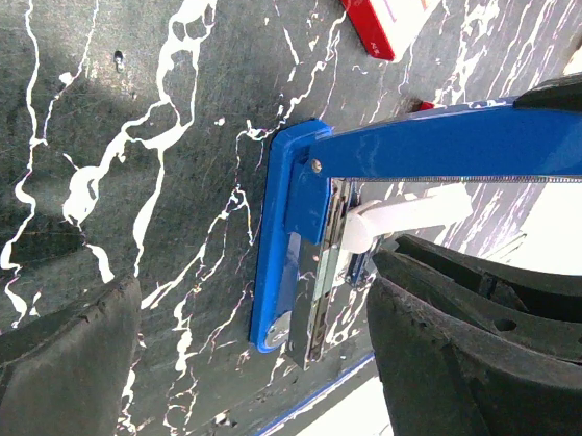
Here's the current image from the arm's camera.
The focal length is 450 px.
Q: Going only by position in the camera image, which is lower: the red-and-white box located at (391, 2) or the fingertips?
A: the fingertips
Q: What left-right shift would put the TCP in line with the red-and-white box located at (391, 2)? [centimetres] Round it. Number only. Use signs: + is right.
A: +6
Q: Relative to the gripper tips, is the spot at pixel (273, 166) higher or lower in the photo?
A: higher
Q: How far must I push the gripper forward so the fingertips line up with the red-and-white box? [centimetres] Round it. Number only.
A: 10
